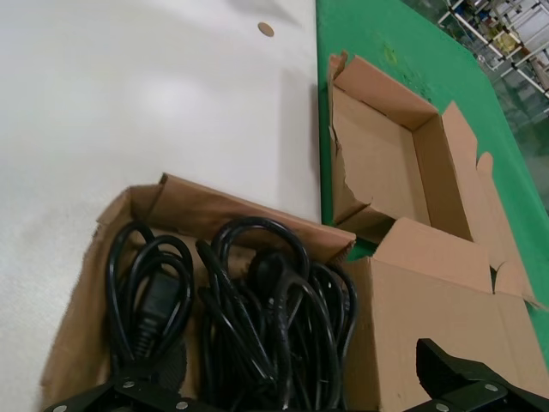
pixel 52,25 depth (m): 0.30
deeper object, pixel 487,294 vs pixel 330,51: pixel 330,51
Euclidean pixel 479,352–pixel 52,25 (m): 0.50
pixel 137,208 vs pixel 421,178 nearer camera: pixel 137,208
measured depth of pixel 393,21 (m): 0.75
